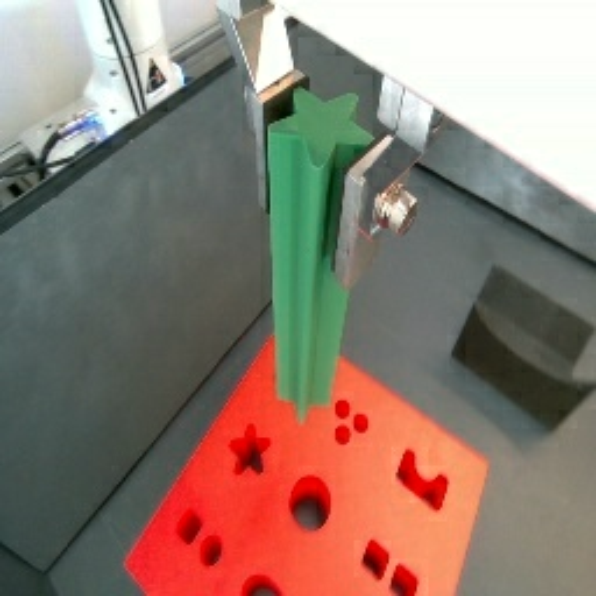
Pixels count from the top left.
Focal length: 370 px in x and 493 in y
The estimated depth of the spot at [71, 441] from the camera is 34.7 centimetres.
Seen from the camera, the spot at [233, 140] lies at a depth of 45.0 centimetres.
The real-world distance between the spot at [580, 236] and the spot at [238, 280] is approximately 47.2 centimetres.
